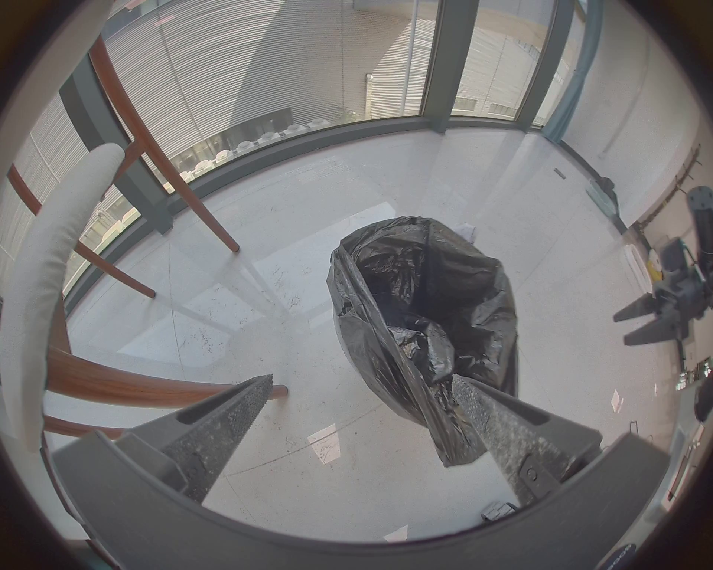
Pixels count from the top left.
Pixel (315, 402) and pixel (261, 311): distance?
[A] 11.6 cm
[B] 25.3 cm
[B]
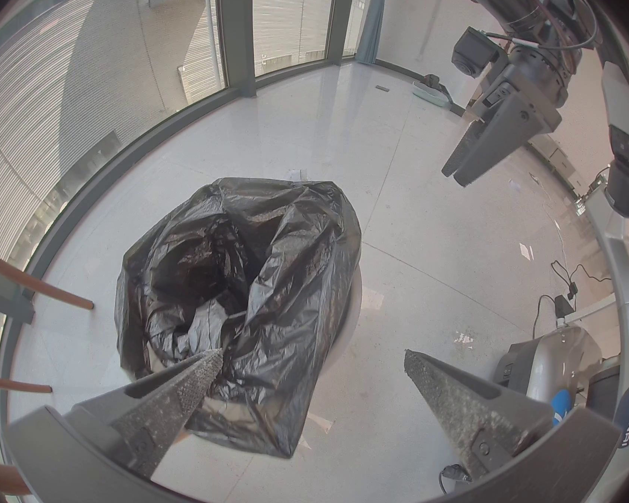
Pixel (440, 335) and pixel (404, 119): distance?
[A] 427.3 cm
[B] 797.0 cm
[C] 122.8 cm
[D] 229.1 cm
[C]
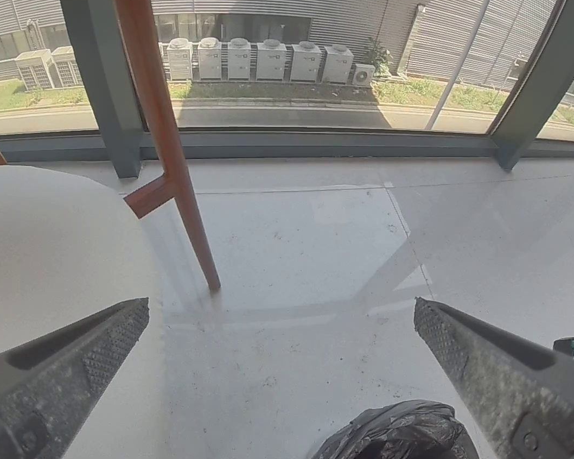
Pixel (324, 118) and pixel (274, 71): distance?
[A] 35.0 cm
[B] 23.8 cm
[B]
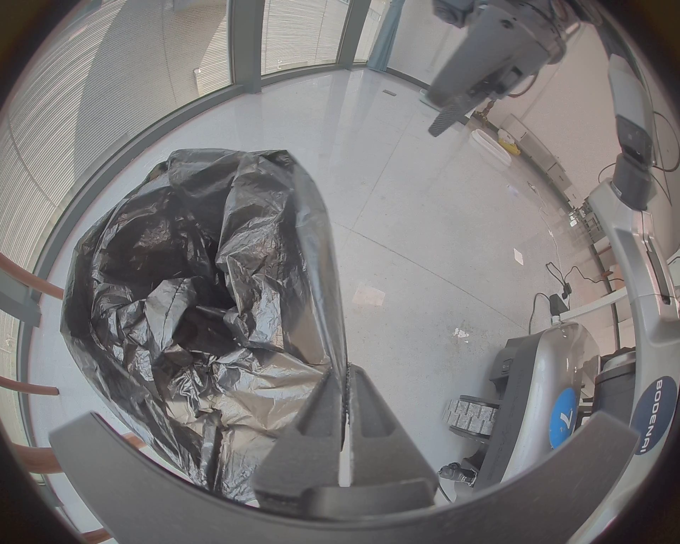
Pixel (390, 138) and pixel (399, 194): distance?
[A] 42.3 cm
[B] 72.5 cm
[A]
